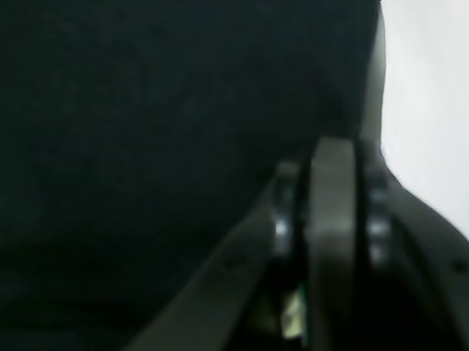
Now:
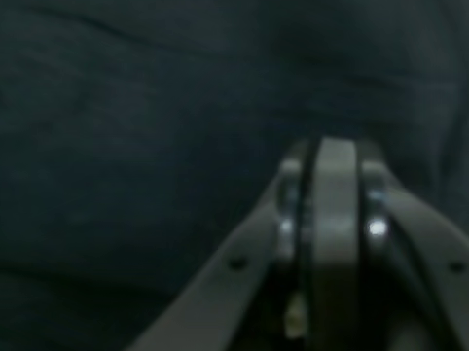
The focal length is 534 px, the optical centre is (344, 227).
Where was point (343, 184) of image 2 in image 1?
on the gripper
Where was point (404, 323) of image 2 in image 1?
on the gripper
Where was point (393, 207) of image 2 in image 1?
on the gripper
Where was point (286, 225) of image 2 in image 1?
on the gripper
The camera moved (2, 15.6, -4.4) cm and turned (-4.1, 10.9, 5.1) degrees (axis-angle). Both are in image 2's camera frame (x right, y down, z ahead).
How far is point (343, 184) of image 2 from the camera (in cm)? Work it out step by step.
Match in image 1: it moves with the camera, so can't triangulate
Depth ≈ 10.1 cm
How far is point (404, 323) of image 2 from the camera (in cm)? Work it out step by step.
Match in image 1: it moves with the camera, so can't triangulate
Depth ≈ 8.9 cm
